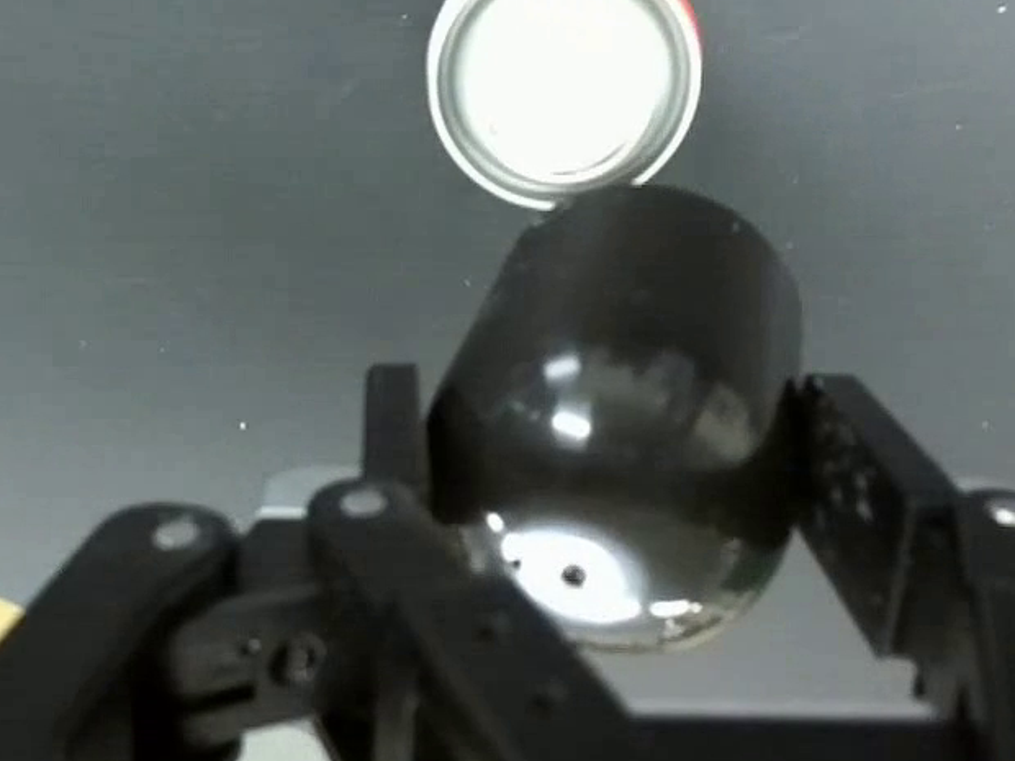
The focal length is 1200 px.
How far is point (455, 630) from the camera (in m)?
0.095
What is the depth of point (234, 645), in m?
0.114
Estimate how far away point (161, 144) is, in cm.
40.1
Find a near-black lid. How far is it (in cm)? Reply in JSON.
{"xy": [631, 277], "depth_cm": 16.1}
